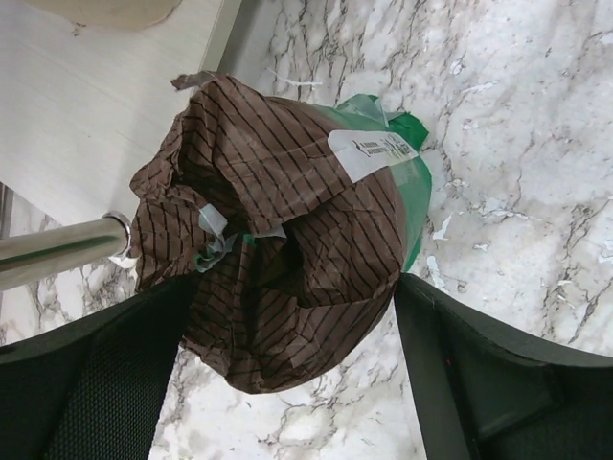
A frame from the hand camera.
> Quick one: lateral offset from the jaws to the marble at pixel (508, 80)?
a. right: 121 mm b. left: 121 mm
a. right: 121 mm
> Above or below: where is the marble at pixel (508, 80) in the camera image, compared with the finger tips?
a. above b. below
a. above
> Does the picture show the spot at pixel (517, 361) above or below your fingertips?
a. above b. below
b. below
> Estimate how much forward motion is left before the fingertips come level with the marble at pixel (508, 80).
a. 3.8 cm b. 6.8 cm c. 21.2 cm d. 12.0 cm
d. 12.0 cm
